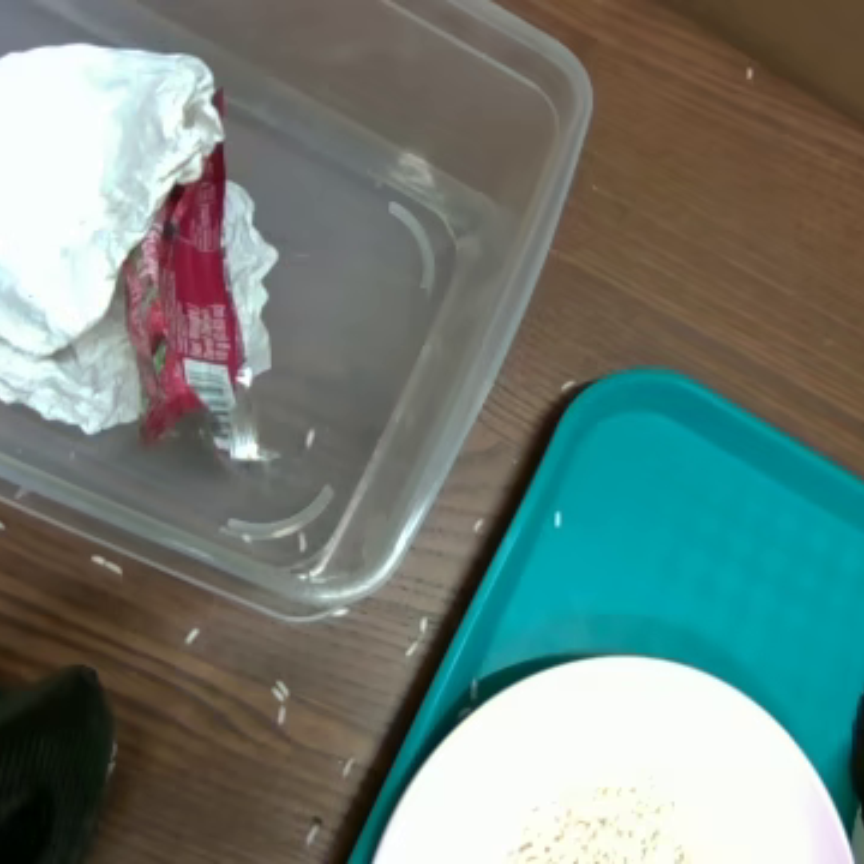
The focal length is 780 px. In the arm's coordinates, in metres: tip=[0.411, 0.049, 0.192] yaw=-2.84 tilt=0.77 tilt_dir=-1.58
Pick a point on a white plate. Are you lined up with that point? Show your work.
White plate: at (630, 723)
Spot straight below the gripper: (320, 668)
Gap right in the image ≈ 0.114 m
Gap up in the image ≈ -0.019 m
Image right, in the arm's axes = (cos(yaw), sin(yaw)) = (cos(-2.84), sin(-2.84)) = (-0.955, -0.297)
Image up, in the arm's axes = (-sin(yaw), cos(yaw)) = (0.297, -0.955)
Move = gap right × image right + gap up × image up = 0.114 × (-0.955, -0.297) + (-0.019) × (0.297, -0.955) = (-0.115, -0.016) m
Goal = tip + move = (0.411, 0.049) + (-0.115, -0.016) = (0.296, 0.033) m
Length of the move = √((-0.115)² + (-0.016)²) = 0.116 m
Lined up (within 0.02 m)? 0.116 ≥ 0.02, so no
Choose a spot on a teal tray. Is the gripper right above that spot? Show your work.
Teal tray: at (692, 538)
Spot straight below the gripper: (320, 668)
Gap right in the image ≈ 0.151 m
Gap up in the image ≈ 0.054 m
Image right, in the arm's axes = (cos(yaw), sin(yaw)) = (cos(-2.84), sin(-2.84)) = (-0.955, -0.297)
Image up, in the arm's axes = (-sin(yaw), cos(yaw)) = (0.297, -0.955)
Move = gap right × image right + gap up × image up = 0.151 × (-0.955, -0.297) + 0.054 × (0.297, -0.955) = (-0.128, -0.096) m
Goal = tip + move = (0.411, 0.049) + (-0.128, -0.096) = (0.283, -0.047) m
Length of the move = √((-0.128)² + (-0.096)²) = 0.160 m
Lined up (within 0.02 m)? 0.160 ≥ 0.02, so no
